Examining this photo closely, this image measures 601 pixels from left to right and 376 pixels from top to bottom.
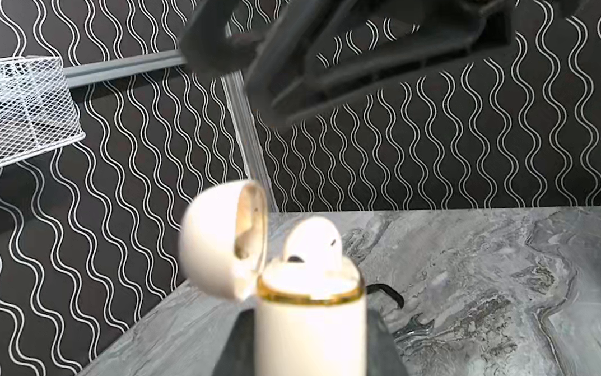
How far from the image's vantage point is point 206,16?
10.2 cm

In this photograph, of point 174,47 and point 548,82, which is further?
point 174,47

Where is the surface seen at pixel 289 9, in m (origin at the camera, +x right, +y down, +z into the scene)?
(-0.003, -0.038, 0.081)

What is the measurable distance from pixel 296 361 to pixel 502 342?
445mm

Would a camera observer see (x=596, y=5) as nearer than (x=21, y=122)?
No

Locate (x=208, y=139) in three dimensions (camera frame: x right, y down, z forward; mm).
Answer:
(-214, -113, 878)

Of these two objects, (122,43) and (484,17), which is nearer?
(484,17)

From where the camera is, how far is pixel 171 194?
79.3 centimetres

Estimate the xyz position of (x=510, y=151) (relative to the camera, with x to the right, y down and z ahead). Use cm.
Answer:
(38.5, -6.6, 67.0)

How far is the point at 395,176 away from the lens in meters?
0.810

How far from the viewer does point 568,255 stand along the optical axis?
0.523 metres

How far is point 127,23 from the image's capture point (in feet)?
2.331

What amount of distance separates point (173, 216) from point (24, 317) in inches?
10.82

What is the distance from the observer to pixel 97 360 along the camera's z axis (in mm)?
620

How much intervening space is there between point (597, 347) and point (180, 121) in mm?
754

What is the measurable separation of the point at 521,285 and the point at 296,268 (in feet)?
1.711

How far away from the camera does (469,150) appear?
2.320ft

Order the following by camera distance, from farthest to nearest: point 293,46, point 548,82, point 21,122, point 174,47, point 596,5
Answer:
1. point 174,47
2. point 548,82
3. point 596,5
4. point 21,122
5. point 293,46

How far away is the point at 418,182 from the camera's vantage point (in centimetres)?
79.0

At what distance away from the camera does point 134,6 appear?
723mm

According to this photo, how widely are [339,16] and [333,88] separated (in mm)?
18

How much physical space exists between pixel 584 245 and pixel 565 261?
46mm

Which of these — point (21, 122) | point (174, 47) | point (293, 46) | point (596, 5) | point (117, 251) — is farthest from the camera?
point (174, 47)
